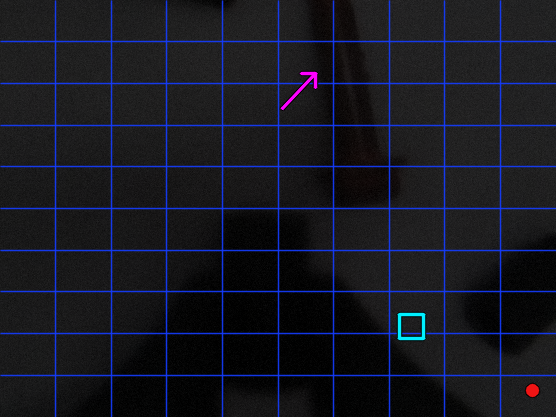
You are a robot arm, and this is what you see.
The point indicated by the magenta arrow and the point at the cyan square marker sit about 6.5 cm from each other.
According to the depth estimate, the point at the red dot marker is 16.8 cm from the camera.
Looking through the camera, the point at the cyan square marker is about 14.6 cm away.
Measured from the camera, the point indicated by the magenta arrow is 12.7 cm away.
